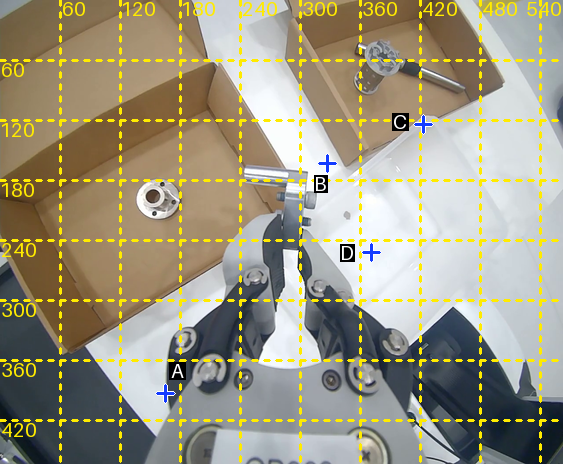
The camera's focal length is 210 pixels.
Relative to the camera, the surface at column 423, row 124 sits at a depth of 26cm.
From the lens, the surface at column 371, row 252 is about 35cm away.
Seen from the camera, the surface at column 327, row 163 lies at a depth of 33cm.
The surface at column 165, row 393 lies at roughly 28cm from the camera.
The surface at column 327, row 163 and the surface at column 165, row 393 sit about 42cm from each other.
